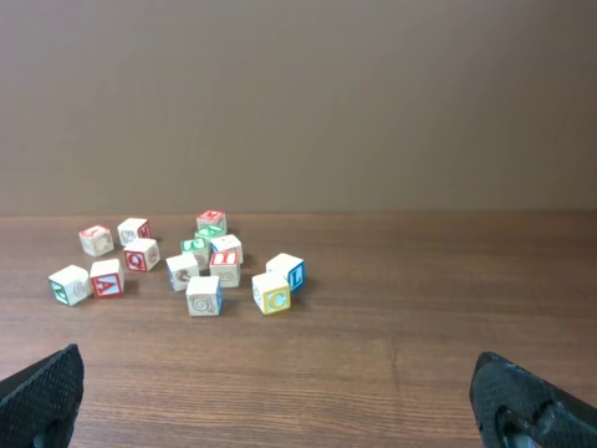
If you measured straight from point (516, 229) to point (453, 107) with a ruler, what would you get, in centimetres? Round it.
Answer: 19 centimetres
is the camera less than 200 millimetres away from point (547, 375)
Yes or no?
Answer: no
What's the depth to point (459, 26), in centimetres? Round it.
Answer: 52 centimetres
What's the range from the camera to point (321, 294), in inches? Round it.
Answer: 17 inches
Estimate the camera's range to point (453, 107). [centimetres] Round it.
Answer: 57 centimetres
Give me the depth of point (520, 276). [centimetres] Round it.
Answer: 46 centimetres
